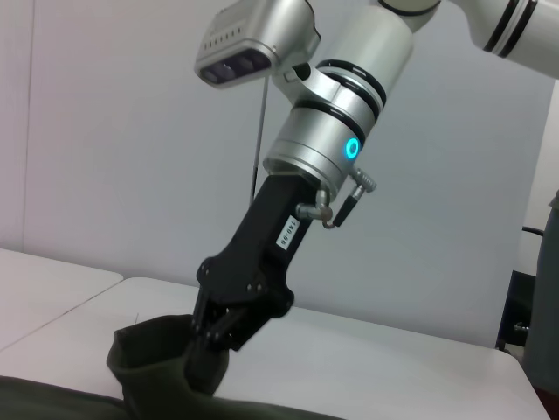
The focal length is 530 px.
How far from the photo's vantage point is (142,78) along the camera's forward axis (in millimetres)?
814

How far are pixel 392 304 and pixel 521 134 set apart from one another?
302 millimetres

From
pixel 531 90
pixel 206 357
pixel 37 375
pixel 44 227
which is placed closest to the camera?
pixel 206 357

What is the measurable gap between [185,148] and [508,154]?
469 millimetres

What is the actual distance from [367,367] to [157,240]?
0.390 meters

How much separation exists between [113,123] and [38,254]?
10.25 inches

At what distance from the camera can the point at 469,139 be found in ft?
2.466

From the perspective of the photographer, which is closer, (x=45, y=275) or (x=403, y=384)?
(x=403, y=384)

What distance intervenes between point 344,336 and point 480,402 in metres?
0.192

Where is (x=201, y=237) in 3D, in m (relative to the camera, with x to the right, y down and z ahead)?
(-0.114, 0.038, 0.841)

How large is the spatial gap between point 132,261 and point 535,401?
606mm

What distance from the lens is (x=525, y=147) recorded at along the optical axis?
74.2 cm

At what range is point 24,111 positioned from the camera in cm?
85.9

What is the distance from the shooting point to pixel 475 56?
732 mm

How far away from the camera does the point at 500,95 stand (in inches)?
28.94

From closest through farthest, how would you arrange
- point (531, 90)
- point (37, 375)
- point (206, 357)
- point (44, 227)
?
point (206, 357), point (37, 375), point (531, 90), point (44, 227)

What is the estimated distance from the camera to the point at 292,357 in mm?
648

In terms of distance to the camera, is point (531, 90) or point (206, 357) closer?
point (206, 357)

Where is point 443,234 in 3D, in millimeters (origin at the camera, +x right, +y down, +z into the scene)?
(247, 30, 779)

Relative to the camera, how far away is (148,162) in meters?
0.835

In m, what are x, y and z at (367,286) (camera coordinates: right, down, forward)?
(0.142, 0.111, 0.809)

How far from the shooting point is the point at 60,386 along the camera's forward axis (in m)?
0.523

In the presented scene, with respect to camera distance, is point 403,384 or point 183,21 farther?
point 183,21
